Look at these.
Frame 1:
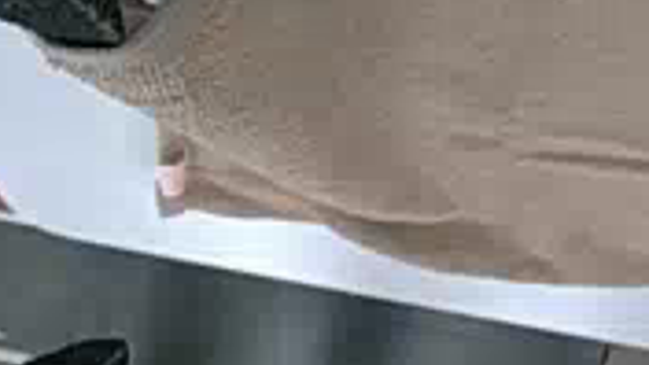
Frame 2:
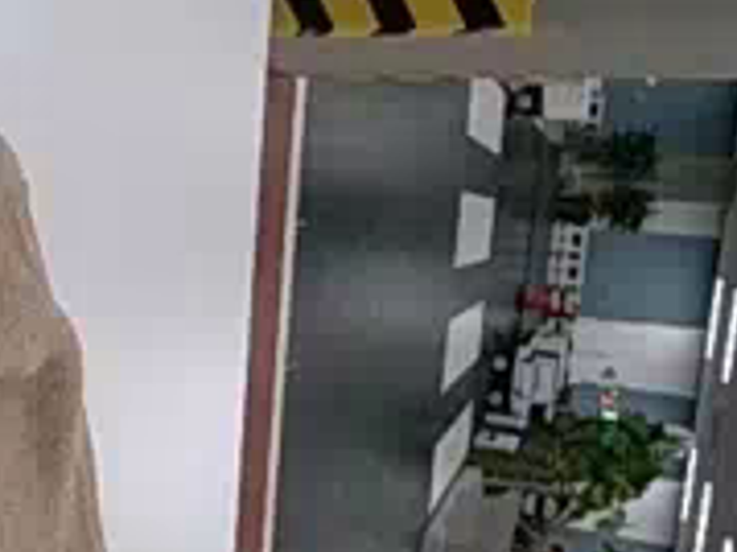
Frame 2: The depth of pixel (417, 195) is 524.5cm.
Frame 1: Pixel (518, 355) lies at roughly 366.5cm from the camera.
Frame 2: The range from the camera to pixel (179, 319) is 46.1cm.
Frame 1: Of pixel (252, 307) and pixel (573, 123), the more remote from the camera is pixel (252, 307).
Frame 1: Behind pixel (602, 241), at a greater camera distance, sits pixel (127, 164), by 6.6cm.
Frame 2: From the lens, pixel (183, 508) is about 48.3cm away.
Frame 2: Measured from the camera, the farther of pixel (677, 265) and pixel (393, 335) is pixel (677, 265).
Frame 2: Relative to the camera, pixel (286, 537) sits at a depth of 343.9cm.
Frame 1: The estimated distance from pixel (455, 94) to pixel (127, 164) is 23.4cm.
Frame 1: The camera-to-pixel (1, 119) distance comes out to 47.2cm.
